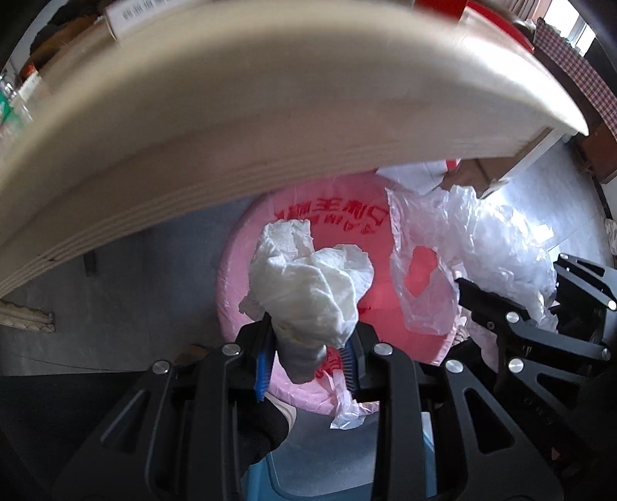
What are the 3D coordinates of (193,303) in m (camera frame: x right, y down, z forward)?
(-0.253, 0.121, 0.468)

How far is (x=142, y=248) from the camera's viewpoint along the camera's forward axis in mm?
489

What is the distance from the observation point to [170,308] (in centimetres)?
46.0

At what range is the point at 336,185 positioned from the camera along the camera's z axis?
0.264 metres

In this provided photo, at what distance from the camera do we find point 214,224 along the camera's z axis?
1.706ft

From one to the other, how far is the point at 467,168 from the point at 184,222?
0.591m

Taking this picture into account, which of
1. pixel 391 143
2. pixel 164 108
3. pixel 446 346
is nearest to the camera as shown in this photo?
pixel 164 108

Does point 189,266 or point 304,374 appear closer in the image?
point 304,374

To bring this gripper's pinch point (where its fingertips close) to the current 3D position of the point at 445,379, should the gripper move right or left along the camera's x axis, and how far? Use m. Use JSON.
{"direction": "right", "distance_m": 0.044}

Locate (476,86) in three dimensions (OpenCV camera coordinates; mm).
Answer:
(79, -77, 71)

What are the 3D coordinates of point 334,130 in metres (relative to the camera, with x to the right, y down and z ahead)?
(0.013, -0.058, 0.106)

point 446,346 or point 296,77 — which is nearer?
point 296,77

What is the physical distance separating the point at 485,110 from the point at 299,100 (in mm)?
109

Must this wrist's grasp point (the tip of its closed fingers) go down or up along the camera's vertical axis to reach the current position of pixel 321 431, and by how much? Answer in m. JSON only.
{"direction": "down", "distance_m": 0.360}

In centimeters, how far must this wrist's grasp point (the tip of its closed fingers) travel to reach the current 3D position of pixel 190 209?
9.8

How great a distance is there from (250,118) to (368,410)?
0.788ft

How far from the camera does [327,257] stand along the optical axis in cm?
9.9

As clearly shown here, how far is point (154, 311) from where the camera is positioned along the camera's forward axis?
17.85 inches

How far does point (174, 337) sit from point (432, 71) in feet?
1.903

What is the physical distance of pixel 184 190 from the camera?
117 mm

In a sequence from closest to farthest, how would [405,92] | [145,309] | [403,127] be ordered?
[405,92], [403,127], [145,309]

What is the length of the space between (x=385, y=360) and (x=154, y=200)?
13.7cm

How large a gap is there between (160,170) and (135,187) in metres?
0.019

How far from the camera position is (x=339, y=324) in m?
0.076

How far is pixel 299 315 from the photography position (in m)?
0.080

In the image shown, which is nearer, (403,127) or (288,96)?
(288,96)

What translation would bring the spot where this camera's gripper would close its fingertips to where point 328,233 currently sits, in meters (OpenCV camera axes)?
(0.031, -0.057, 0.235)
